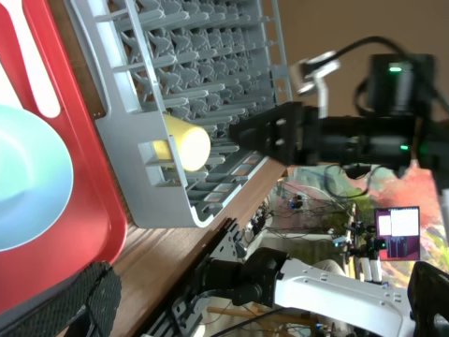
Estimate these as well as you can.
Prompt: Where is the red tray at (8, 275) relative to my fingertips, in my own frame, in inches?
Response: About 9.4 inches to the left, 5.5 inches down and 5.4 inches forward.

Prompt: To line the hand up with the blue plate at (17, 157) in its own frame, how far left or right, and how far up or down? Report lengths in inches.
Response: Aligning the claw with the blue plate at (17, 157) in the tool frame takes 9.2 inches to the left and 1.7 inches down.

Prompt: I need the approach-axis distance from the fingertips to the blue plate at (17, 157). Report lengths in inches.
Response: About 7.5 inches along the axis.

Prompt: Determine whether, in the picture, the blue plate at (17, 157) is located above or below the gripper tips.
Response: The blue plate at (17, 157) appears above the gripper tips in the picture.

